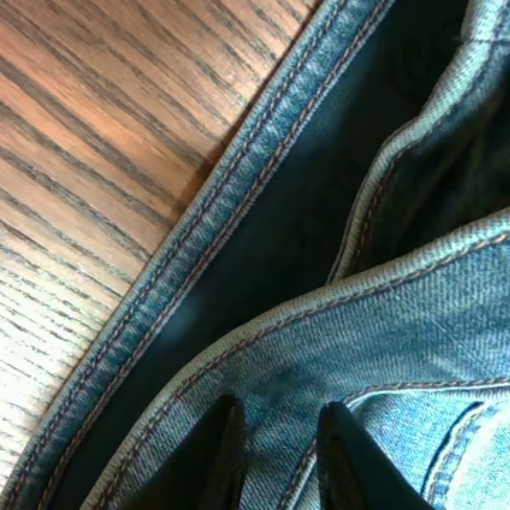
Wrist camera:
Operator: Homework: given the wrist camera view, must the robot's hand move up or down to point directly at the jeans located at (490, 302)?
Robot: The answer is up.
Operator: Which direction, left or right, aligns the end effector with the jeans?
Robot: That's right.
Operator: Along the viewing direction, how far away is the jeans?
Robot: 84mm, roughly.
